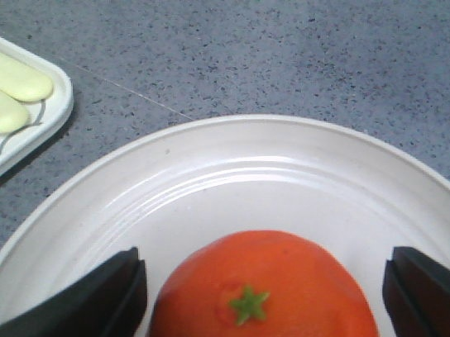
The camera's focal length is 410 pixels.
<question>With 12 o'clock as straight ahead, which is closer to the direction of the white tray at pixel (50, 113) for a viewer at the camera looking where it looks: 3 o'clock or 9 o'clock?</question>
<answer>9 o'clock</answer>
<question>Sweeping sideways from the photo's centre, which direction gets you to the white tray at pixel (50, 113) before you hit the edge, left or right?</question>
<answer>Left</answer>
